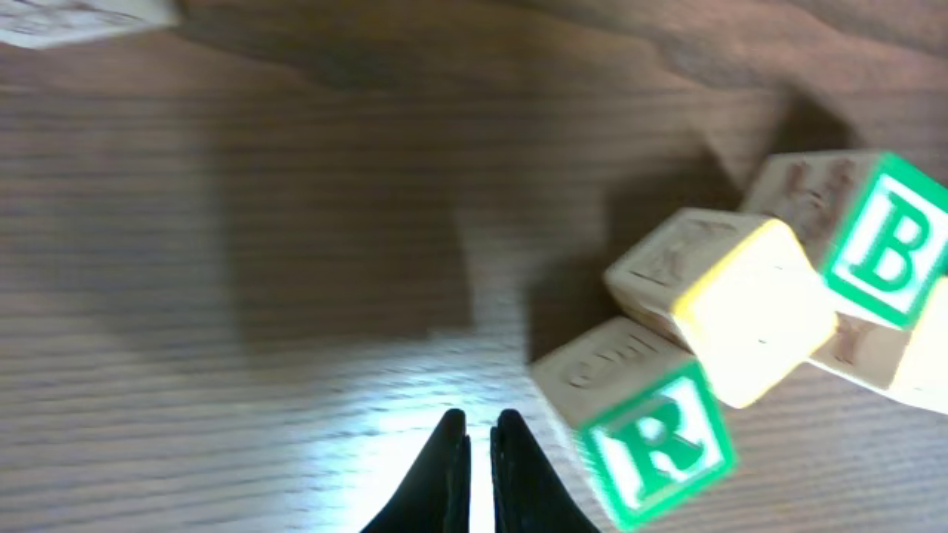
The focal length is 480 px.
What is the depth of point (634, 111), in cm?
11.5
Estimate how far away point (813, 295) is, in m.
0.099
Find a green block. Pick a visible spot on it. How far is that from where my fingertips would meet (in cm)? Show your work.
Where the fingertips would meet: pixel (472, 437), depth ≈ 9.5 cm
Green block: pixel (656, 449), depth ≈ 9.8 cm
Ahead = object depth − fingertip depth = 9.8 − 9.5 = 0.3 cm
Right of the fingertips ≈ 3.8 cm
Down from the fingertips ≈ 0.4 cm
Distance = √(ahead² + right² + down²) = √(0.3² + 3.8² + 0.4²) = 3.8 cm
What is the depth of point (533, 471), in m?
0.067
